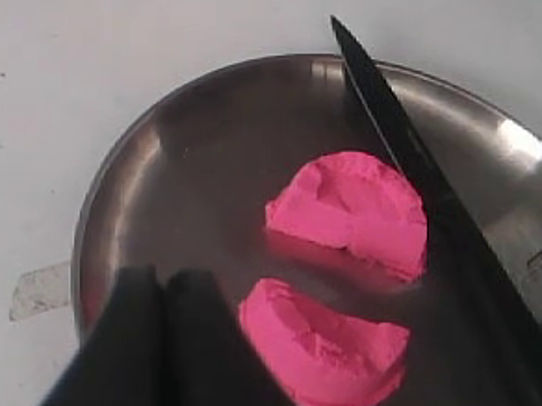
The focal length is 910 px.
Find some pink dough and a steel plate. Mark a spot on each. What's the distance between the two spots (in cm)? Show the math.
Pink dough: at (351, 210), depth ≈ 42.6 cm
Steel plate: at (175, 171), depth ≈ 46.0 cm
Offset across the image ≈ 8.3 cm
Depth offset = 46.0 − 42.6 = 3.4 cm
Total distance = √(offset across the image² + depth offset²) = √(8.3² + 3.4²) = 9.0 cm
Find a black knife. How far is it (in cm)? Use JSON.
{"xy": [453, 227], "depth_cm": 41.9}
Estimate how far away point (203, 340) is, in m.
0.10
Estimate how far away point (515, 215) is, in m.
0.45
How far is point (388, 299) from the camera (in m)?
0.42
